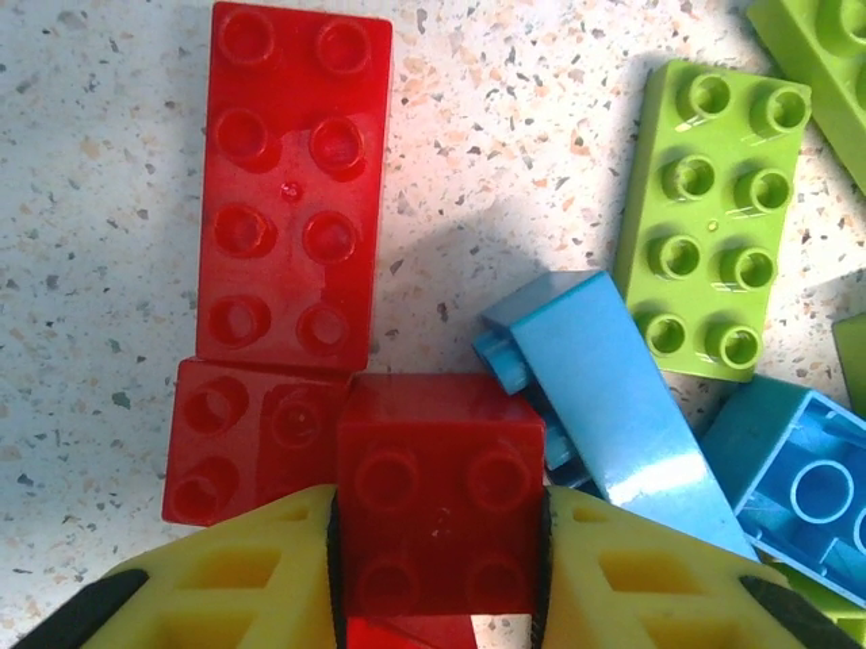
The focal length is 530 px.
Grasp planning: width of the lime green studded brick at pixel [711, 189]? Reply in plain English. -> Around 3.2cm across.
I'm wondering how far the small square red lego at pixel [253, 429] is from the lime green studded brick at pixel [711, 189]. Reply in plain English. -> roughly 10.1cm
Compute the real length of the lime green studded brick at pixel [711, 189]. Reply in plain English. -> Around 6.3cm, longest side.
